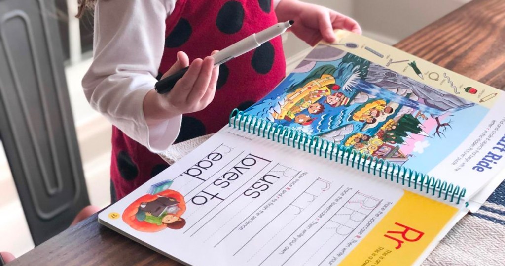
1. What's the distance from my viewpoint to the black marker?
about 29.2 inches
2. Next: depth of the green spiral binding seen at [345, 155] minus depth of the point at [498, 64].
about -6.9 inches
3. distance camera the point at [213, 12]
about 34.3 inches
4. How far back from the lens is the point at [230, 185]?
about 29.4 inches
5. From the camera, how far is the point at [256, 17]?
about 35.7 inches
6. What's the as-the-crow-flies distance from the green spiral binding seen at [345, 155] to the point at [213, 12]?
about 8.1 inches
